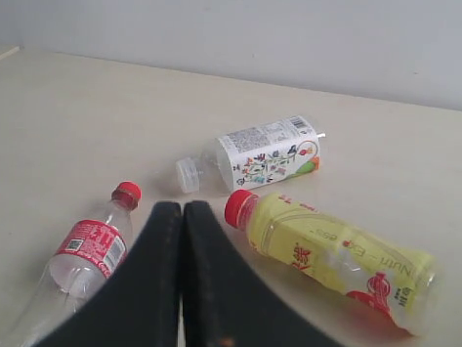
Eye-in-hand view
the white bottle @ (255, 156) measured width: 69mm
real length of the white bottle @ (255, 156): 172mm
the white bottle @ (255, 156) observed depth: 560mm
